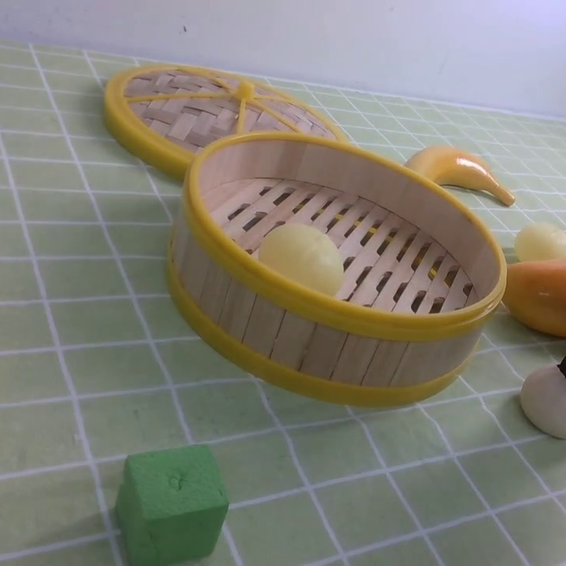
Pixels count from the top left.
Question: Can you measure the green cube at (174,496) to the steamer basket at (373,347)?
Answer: 140 mm.

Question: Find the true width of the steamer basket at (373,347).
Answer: 191 mm.

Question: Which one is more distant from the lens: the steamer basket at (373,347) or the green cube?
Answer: The steamer basket.

